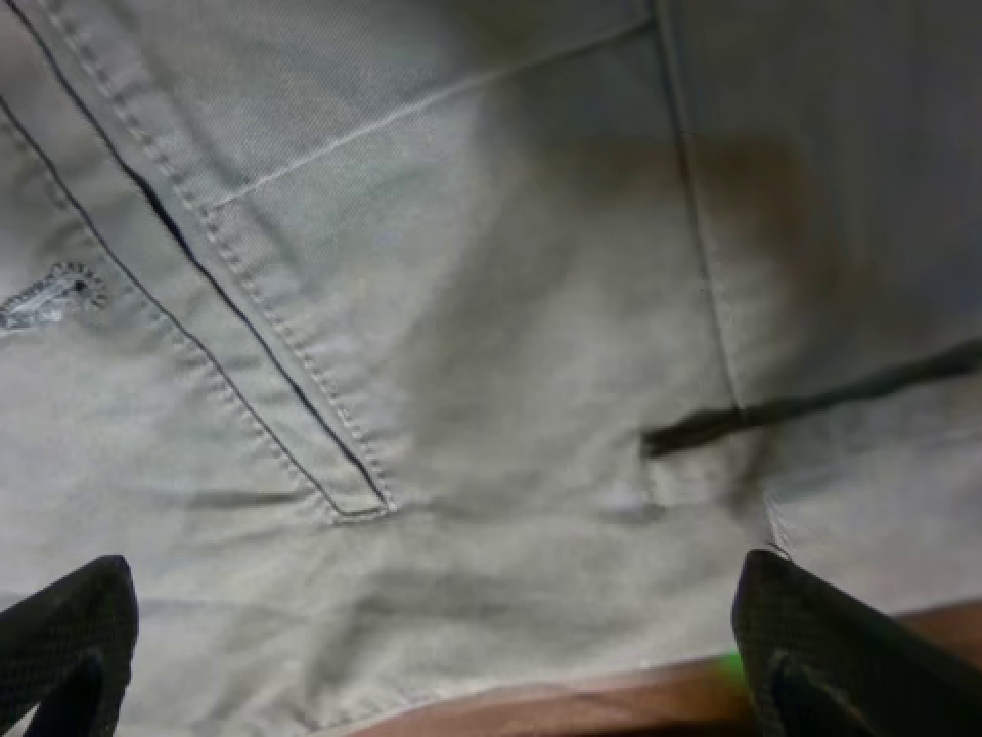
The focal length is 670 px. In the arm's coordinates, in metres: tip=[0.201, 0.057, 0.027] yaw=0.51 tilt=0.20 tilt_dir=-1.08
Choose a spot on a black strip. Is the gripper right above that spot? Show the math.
Black strip: pixel (710, 422)
Going straight down, the gripper lands at: (431, 437)
Error right in the picture ≈ 0.048 m
Error up in the picture ≈ 0.010 m
Picture right, in the arm's axes = (cos(yaw), sin(yaw)) = (cos(0.51), sin(0.51)) = (0.873, 0.488)
Picture up, in the arm's axes = (-sin(yaw), cos(yaw)) = (-0.488, 0.873)
Move = error right × picture right + error up × picture up = 0.048 × (0.873, 0.488) + 0.010 × (-0.488, 0.873) = (0.037, 0.032) m
Goal = tip + move = (0.201, 0.057) + (0.037, 0.032) = (0.238, 0.089) m
Length of the move = √(0.037² + 0.032²) = 0.049 m
Lined up (within 0.02 m)? 0.049 ≥ 0.02, so no
